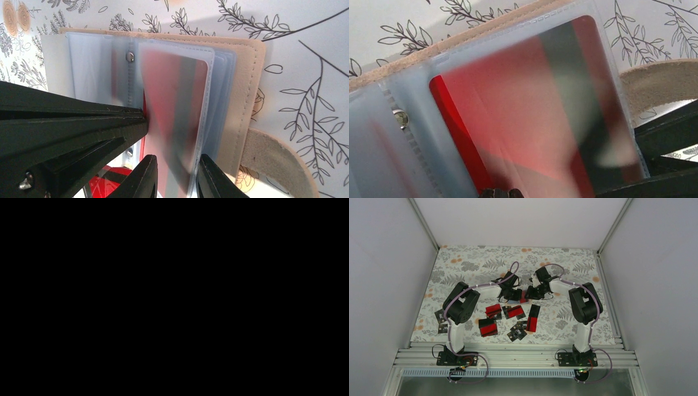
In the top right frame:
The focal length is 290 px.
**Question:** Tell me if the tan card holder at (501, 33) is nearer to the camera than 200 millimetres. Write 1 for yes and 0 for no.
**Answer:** 1

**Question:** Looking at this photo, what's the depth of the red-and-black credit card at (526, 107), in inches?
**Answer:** Approximately 4 inches

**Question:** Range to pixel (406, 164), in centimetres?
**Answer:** Approximately 8 centimetres

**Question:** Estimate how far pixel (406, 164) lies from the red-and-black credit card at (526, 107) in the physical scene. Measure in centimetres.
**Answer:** Approximately 4 centimetres

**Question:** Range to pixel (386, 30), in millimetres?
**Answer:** Approximately 82 millimetres

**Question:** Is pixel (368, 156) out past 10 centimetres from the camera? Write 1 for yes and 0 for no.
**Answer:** 0

